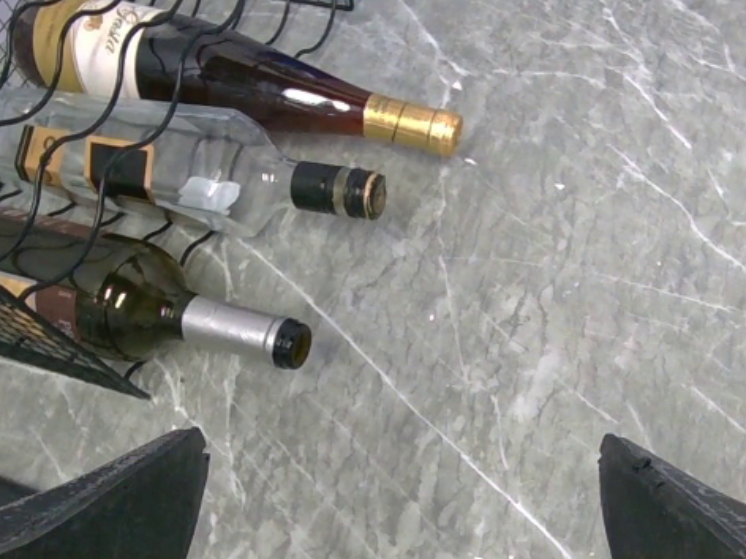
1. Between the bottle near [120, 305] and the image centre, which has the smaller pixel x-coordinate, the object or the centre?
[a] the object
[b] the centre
a
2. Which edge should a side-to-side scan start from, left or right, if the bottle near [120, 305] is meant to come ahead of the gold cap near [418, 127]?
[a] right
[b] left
b
